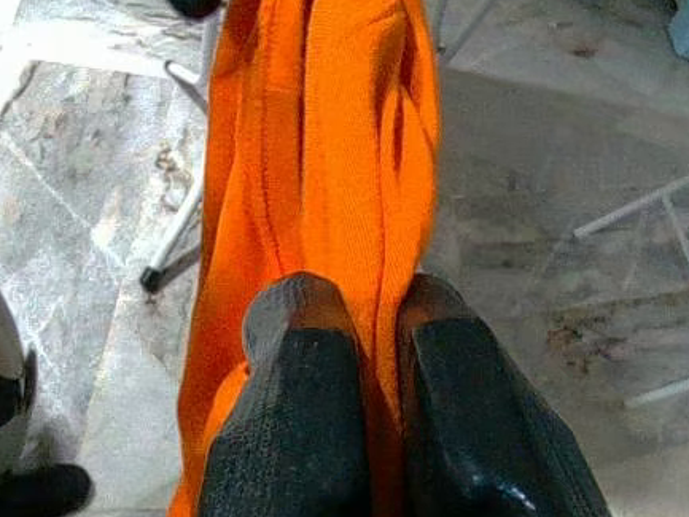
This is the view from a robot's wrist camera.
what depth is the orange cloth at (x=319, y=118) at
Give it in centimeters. Roughly 11 cm.
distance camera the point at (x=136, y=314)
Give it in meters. About 1.02 m.
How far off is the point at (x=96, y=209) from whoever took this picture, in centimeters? The camera is 113 cm from the point at (x=96, y=209).
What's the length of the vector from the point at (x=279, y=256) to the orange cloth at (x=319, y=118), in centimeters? Approximately 3 cm.
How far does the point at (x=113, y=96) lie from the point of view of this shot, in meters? It's 1.32 m away.
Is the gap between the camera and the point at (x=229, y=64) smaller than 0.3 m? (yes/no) Yes.
